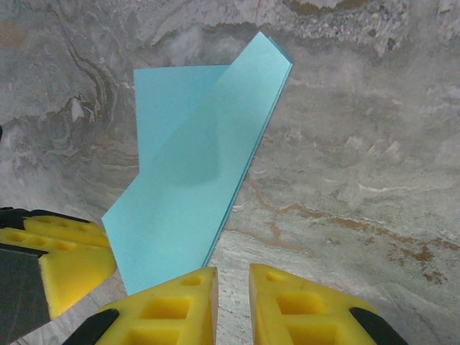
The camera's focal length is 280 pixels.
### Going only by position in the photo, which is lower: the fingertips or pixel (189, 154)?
In the photo, the fingertips appear lower than pixel (189, 154).

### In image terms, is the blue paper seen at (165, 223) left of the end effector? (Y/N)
Y.

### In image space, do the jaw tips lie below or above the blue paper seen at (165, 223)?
In the picture, the jaw tips are below the blue paper seen at (165, 223).

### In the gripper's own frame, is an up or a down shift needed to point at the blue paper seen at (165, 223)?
To aim directly at the blue paper seen at (165, 223), the end effector must shift, in its own frame, down.

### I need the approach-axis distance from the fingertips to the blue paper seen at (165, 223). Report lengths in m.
The blue paper seen at (165, 223) is 0.060 meters ahead.

